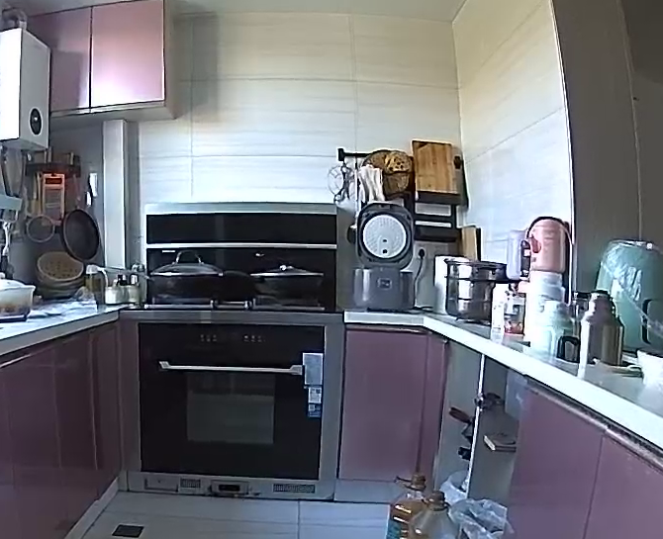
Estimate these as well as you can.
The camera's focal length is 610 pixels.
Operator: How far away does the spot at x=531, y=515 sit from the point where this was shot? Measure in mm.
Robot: Close to 1218 mm.
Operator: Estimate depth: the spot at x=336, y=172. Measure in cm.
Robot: 294.6 cm, roughly.
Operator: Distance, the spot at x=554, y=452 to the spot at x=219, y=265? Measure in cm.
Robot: Around 187.8 cm, point to point.
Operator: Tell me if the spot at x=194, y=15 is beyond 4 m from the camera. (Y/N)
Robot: N
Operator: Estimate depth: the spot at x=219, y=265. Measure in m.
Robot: I'd estimate 2.716 m.
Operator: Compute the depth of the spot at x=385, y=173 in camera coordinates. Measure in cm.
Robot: Its depth is about 290.4 cm.
